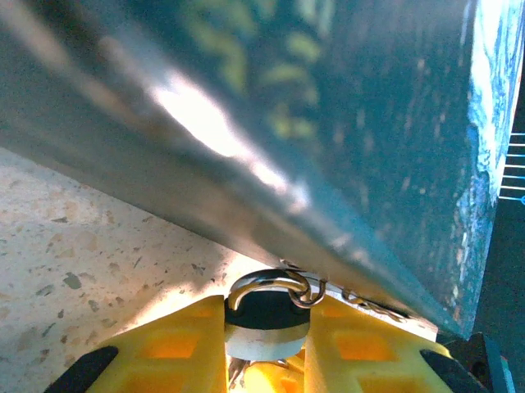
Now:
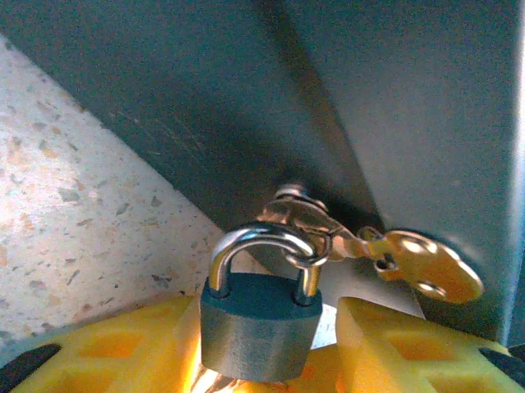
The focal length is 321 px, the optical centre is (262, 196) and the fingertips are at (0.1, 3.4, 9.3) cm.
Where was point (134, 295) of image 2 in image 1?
[179, 280]
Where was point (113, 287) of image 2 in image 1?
[164, 272]
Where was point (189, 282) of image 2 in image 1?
[218, 272]
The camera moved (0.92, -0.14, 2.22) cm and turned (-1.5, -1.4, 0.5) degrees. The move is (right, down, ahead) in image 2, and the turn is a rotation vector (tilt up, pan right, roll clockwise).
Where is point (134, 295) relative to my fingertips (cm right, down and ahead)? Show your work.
Match in image 1: (179, 280)
Lens distortion: small
Without the rotation = (179, 280) rotated by (1.5, 1.4, -0.5) degrees = (189, 271)
Shift in x = 189 − 134 = 55 px
Pixels from centre = 189 − 262 = -73 px
Depth = (focal length × move right − pixels from centre × move ahead) / shift = (321 × 0.92 − (-73) × 2.22) / 55 = (295.32 − (-162.06)) / 55 = 457.38 / 55 = 8.3 cm
Right of the camera = (x − centre x) × depth / focal length = (134 − 262) × 8.3 / 321 = -3.3 cm
Down from the camera = (y − centre y) × depth / focal length = (295 − 196) × 8.3 / 321 = 2.6 cm
From the fingertips = (right, down, depth) − fingertips = (-3.3, 2.6, 8.3) − (0.1, 3.4, 9.3) = (-3.4, -0.8, -1.0) cm
Between the fingers? maybe
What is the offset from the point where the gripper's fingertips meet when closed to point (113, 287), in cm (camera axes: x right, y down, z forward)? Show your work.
Match in image 1: (164, 272)
Lens distortion: small
Without the rotation = (164, 272) rotated by (1.5, 1.4, -0.5) degrees = (174, 263)
Shift in x = 174 − 113 = 61 px
Pixels from centre = 174 − 262 = -88 px
Depth = (focal length × move right − pixels from centre × move ahead) / shift = (321 × 0.92 − (-88) × 2.22) / 61 = (295.32 − (-195.36)) / 61 = 490.68 / 61 = 8.0 cm
Right of the camera = (x − centre x) × depth / focal length = (113 − 262) × 8.0 / 321 = -3.7 cm
Down from the camera = (y − centre y) × depth / focal length = (287 − 196) × 8.0 / 321 = 2.3 cm
From the fingertips = (right, down, depth) − fingertips = (-3.7, 2.3, 8.0) − (0.1, 3.4, 9.3) = (-3.8, -1.1, -1.3) cm
Between the fingers? maybe
